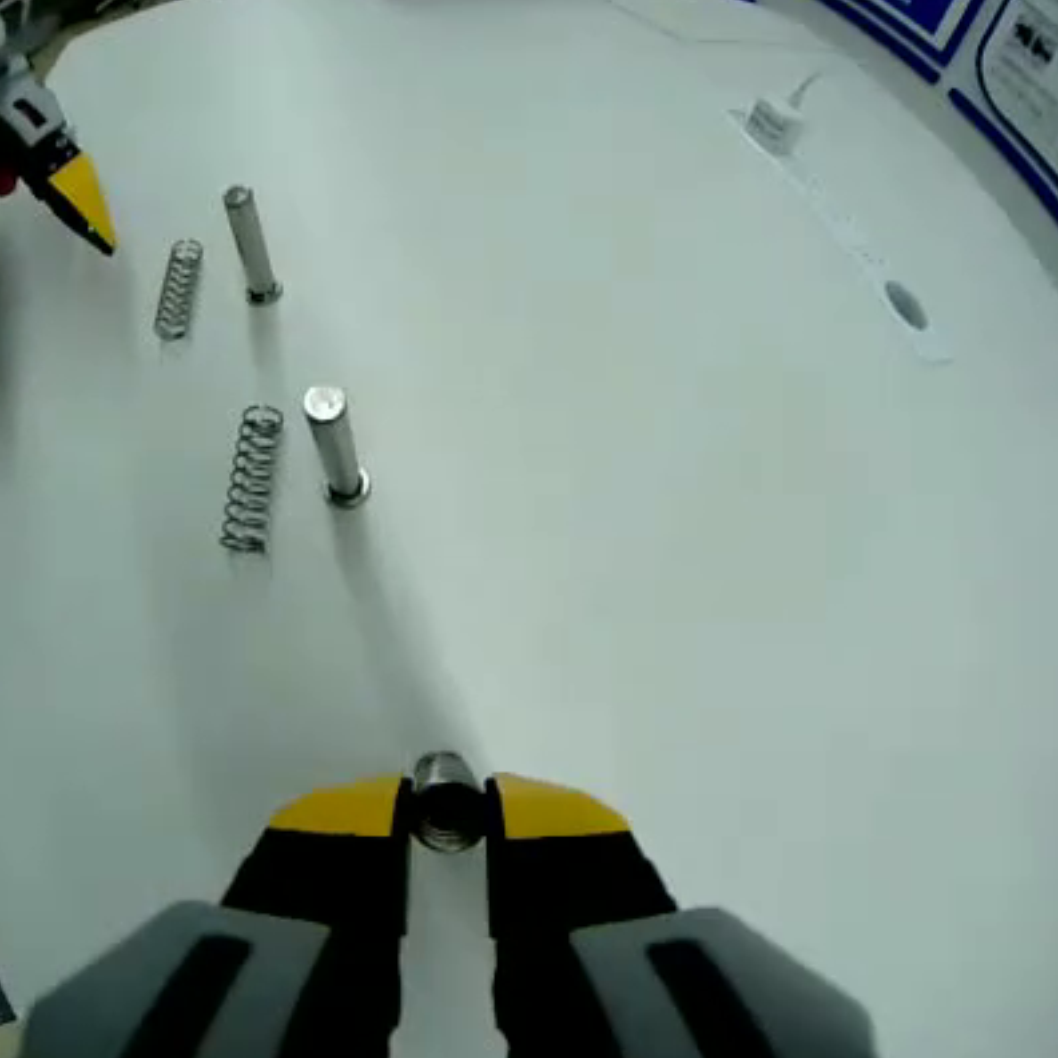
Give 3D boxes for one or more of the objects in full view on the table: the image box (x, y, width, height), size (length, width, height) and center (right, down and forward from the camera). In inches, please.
1. metal pin: [302, 385, 69, 123], [0.5, 0.4, 2.3], [-2.2, -0.9, 6.4] in

